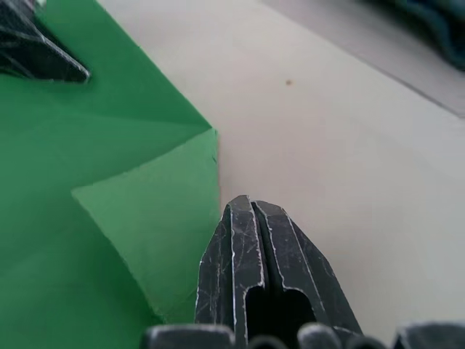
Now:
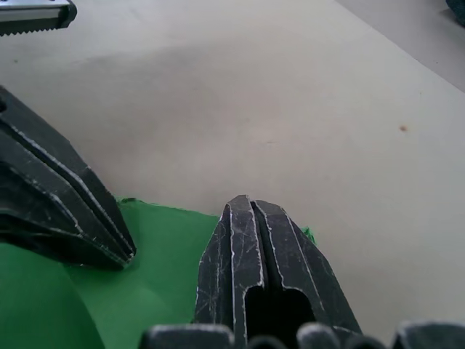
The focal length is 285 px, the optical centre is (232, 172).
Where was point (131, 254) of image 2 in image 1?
moved
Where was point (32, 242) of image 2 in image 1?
out of view
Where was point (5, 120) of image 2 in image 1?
out of view
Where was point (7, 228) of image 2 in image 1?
on the gripper
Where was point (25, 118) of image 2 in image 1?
out of view
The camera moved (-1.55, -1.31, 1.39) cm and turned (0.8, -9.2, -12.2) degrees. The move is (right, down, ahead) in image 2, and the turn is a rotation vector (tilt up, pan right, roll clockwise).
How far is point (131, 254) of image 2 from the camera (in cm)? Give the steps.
Same point in image 1: it moved, so can't triangulate
Estimated depth ≈ 9.1 cm
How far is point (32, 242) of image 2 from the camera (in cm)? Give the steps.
Same point in image 1: out of view, so can't triangulate
Estimated depth ≈ 7.8 cm
